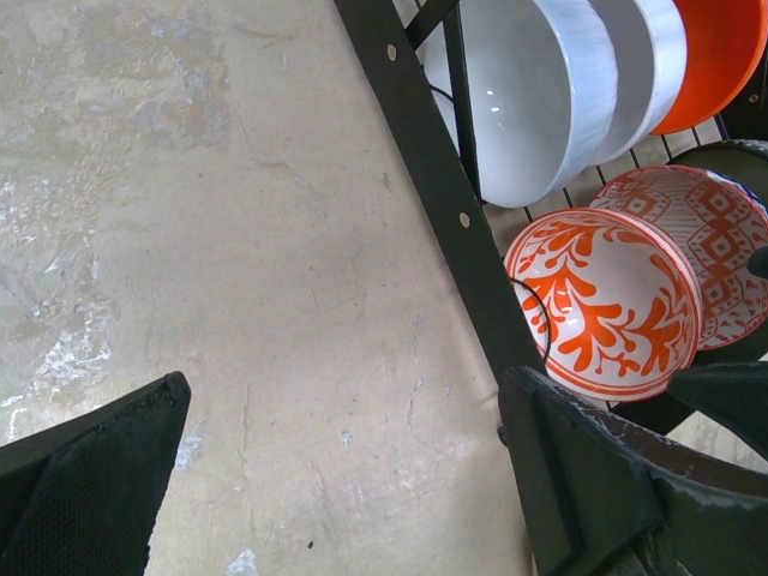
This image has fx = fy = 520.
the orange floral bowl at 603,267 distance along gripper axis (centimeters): 11.8
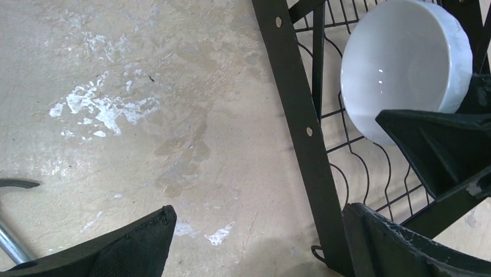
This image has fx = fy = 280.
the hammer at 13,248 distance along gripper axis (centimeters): 0.8
